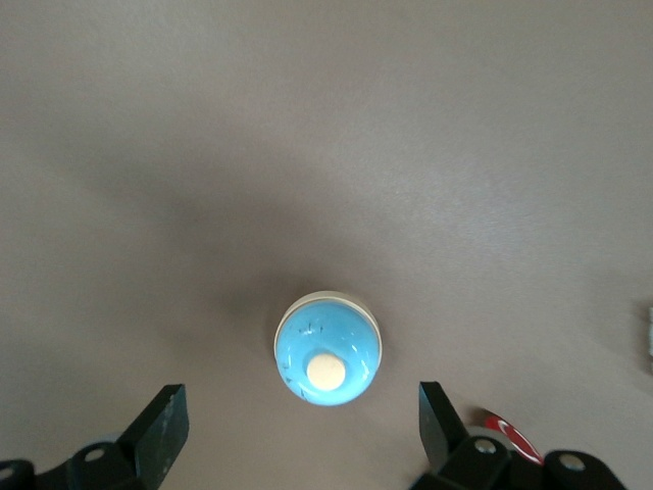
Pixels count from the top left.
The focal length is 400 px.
- the surface at 17,53 depth (from camera): 22.7 cm.
- camera range to the surface at 265,98: 22.3 cm.
- sensor-to-surface at 74,123 distance: 23.0 cm.
- the surface at 531,199 depth estimate: 22.2 cm.
